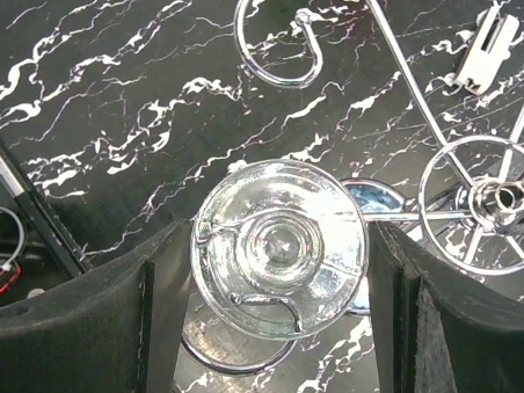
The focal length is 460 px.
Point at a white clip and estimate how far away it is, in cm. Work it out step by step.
Position in the image: (495, 34)
Opposite edges: (466, 89), (504, 16)
Span in pixels = sqrt((504 - 466)^2 + (89 - 16)^2) = 82 px
True span: about 10.1 cm
Distance from the camera = focal length * true span / span in pixels = 460 * 10.1 / 82 = 56.7 cm
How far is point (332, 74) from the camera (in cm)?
53.1
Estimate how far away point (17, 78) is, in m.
0.51
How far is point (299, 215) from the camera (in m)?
0.14
